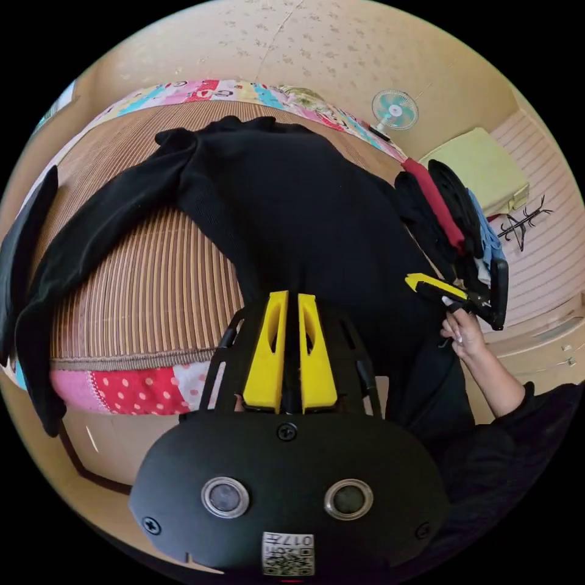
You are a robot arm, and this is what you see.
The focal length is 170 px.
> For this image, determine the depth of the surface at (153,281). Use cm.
12.9
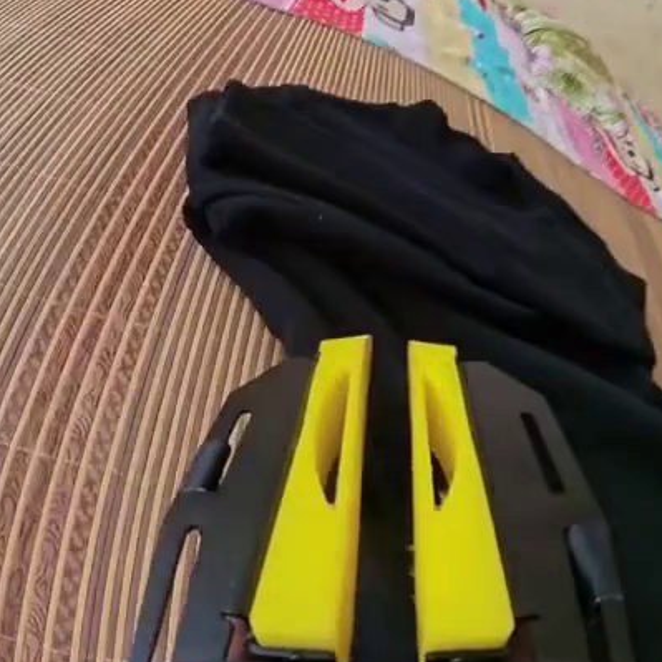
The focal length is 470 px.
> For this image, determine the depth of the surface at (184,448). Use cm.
22.6
